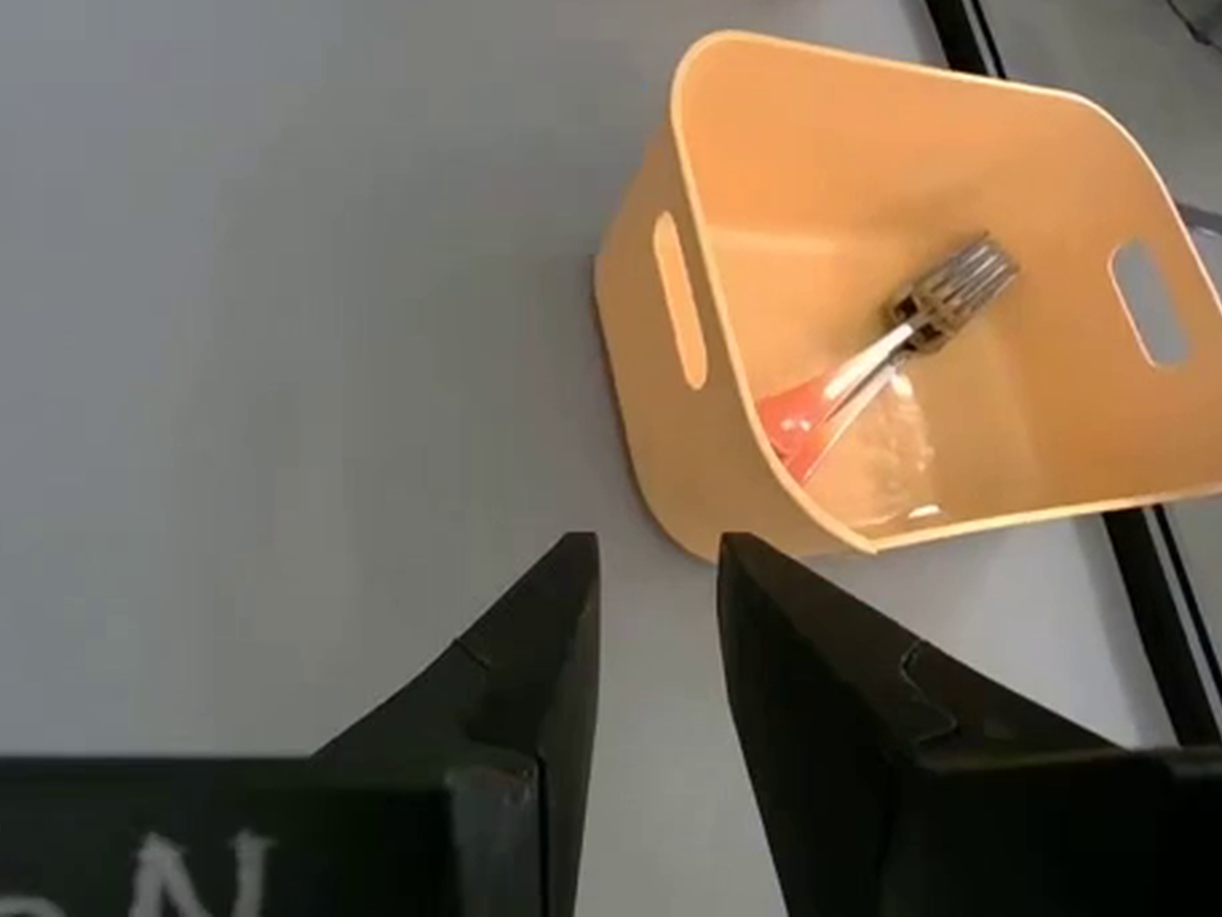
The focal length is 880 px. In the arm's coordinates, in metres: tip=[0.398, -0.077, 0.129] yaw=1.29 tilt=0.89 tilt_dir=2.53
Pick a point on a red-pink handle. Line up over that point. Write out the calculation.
Red-pink handle: pixel (798, 418)
Spot straight below the gripper: (441, 724)
Offset right in the image ~ 0.102 m
Offset up in the image ~ 0.095 m
Image right, in the arm's axes = (cos(yaw), sin(yaw)) = (cos(1.29), sin(1.29)) = (0.277, 0.961)
Image up, in the arm's axes = (-sin(yaw), cos(yaw)) = (-0.961, 0.277)
Move = offset right * image right + offset up * image up = 0.102 * (0.277, 0.961) + 0.095 * (-0.961, 0.277) = (-0.063, 0.124) m
Goal = tip + move = (0.398, -0.077) + (-0.063, 0.124) = (0.335, 0.047) m
Length of the move = sqrt((-0.063)**2 + 0.124**2) = 0.139 m
Lined up already (within 0.02 m)? 0.139 >= 0.02, so no
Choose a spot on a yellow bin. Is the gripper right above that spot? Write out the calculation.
Yellow bin: pixel (947, 116)
Spot straight below the gripper: (441, 724)
Offset right in the image ~ 0.137 m
Offset up in the image ~ 0.189 m
Image right, in the arm's axes = (cos(yaw), sin(yaw)) = (cos(1.29), sin(1.29)) = (0.277, 0.961)
Image up, in the arm's axes = (-sin(yaw), cos(yaw)) = (-0.961, 0.277)
Move = offset right * image right + offset up * image up = 0.137 * (0.277, 0.961) + 0.189 * (-0.961, 0.277) = (-0.144, 0.184) m
Goal = tip + move = (0.398, -0.077) + (-0.144, 0.184) = (0.254, 0.107) m
Length of the move = sqrt((-0.144)**2 + 0.184**2) = 0.234 m
Lined up (within 0.02 m)? 0.234 >= 0.02, so no
